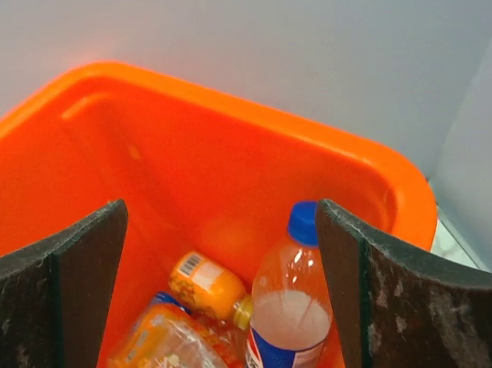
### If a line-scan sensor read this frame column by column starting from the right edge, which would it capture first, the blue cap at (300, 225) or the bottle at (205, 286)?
the blue cap

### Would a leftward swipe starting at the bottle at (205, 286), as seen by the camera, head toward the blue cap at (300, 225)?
no

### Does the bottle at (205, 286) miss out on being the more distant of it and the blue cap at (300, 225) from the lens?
no

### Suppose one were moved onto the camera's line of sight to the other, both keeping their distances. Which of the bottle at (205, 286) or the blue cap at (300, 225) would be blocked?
the bottle

